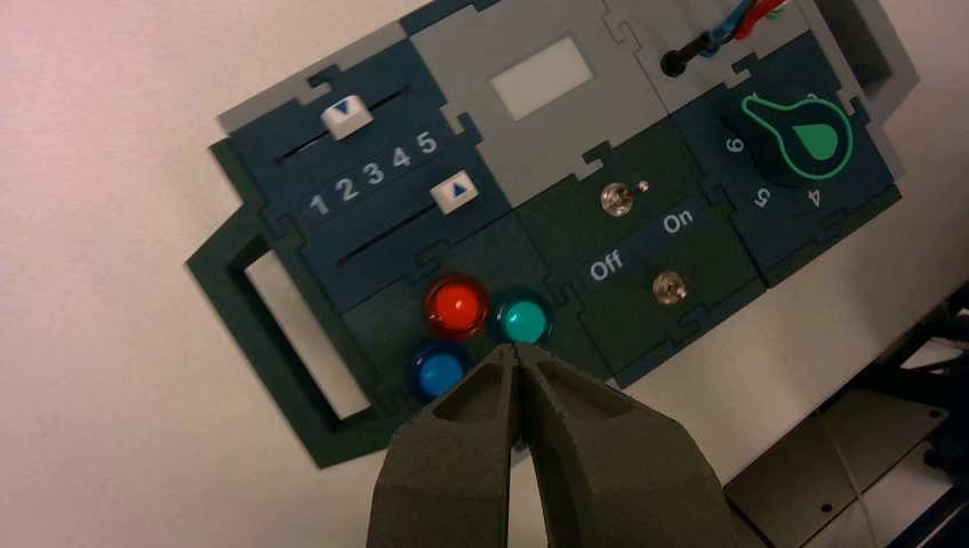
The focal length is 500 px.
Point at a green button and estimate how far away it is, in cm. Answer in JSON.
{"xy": [522, 316], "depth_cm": 24.0}
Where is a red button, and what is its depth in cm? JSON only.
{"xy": [455, 301], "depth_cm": 23.7}
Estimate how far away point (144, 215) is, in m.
0.285
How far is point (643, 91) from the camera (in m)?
0.261
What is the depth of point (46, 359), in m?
0.277
